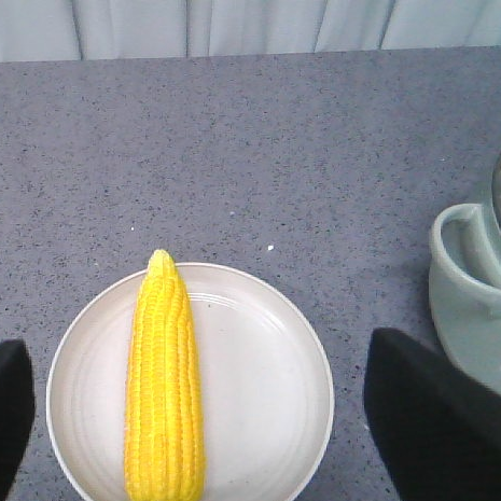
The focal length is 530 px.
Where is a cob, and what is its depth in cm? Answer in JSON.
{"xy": [163, 433], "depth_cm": 33.5}
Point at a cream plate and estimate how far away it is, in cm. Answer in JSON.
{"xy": [266, 377], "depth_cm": 39.1}
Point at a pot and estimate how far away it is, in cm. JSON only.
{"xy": [491, 290], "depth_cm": 30.1}
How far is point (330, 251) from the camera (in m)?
0.461
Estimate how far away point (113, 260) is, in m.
0.462
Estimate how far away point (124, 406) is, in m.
0.371
